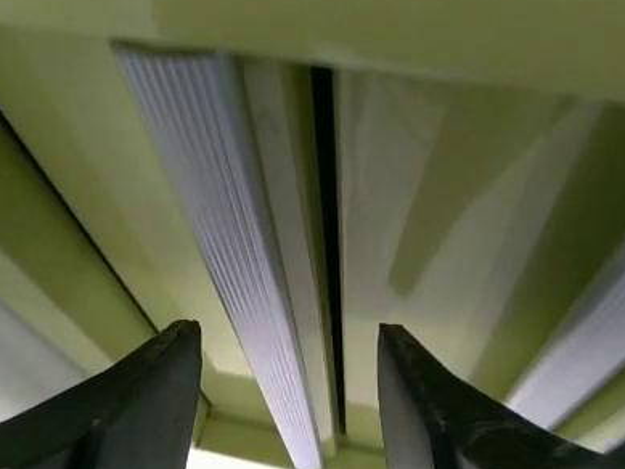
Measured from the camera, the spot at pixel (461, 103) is 8.4 centimeters away.
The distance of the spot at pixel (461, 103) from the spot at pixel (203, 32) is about 3.7 centimeters.
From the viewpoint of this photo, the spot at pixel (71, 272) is 15.9 centimeters away.
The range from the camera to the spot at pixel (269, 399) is 18.4 centimeters.
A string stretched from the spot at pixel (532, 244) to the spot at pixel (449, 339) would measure 4.8 centimeters.
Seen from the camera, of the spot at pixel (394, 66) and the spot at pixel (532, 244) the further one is the spot at pixel (532, 244).
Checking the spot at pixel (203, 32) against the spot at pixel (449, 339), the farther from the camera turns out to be the spot at pixel (449, 339).
